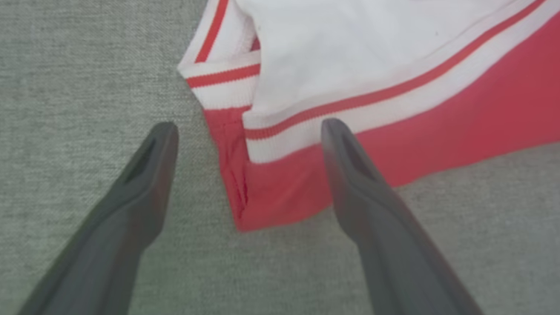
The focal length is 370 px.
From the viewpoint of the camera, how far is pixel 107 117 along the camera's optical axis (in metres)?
0.123

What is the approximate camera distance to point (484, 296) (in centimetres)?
14.0

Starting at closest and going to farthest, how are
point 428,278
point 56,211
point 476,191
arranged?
point 428,278 < point 56,211 < point 476,191

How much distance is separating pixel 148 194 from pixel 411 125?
9.7cm

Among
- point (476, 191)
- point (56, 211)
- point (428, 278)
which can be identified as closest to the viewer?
point (428, 278)

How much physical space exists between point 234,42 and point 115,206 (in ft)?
0.258

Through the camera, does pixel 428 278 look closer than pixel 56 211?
Yes

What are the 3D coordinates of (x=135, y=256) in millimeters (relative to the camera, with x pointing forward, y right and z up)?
(79, -30, -21)

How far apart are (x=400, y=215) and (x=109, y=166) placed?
9.3 cm

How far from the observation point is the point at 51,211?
0.117 metres

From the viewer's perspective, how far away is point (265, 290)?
4.99 inches

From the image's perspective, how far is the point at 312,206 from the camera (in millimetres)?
129

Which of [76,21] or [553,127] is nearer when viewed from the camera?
[76,21]

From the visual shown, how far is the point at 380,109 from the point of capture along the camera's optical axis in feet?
0.440

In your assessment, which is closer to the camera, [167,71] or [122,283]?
[122,283]

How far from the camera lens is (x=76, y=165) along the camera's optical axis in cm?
11.9

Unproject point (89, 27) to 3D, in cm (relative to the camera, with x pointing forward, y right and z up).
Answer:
(12.7, -7.1, 4.8)

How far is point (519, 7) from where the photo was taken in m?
0.149

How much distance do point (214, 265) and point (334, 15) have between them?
100 millimetres

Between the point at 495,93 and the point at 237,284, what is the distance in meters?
0.123

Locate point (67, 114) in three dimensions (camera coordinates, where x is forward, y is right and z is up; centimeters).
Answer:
(12.1, -7.3, 1.5)

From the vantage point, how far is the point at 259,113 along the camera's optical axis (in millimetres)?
124
